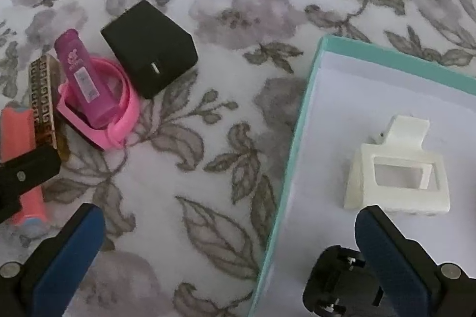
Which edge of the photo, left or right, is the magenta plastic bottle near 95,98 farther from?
right
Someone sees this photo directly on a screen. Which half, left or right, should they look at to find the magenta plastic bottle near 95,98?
left
